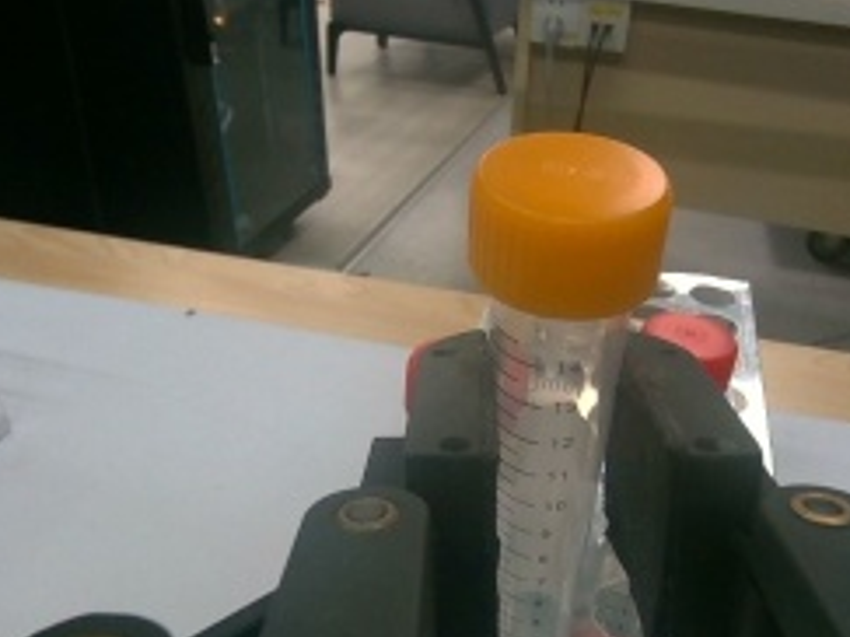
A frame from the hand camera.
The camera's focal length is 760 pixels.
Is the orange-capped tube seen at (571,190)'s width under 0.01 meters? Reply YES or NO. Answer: NO.
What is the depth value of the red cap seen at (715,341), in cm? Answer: 16 centimeters.
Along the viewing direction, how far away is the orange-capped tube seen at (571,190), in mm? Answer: 78 millimeters.
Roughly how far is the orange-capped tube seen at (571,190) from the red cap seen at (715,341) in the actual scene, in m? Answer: 0.09 meters.
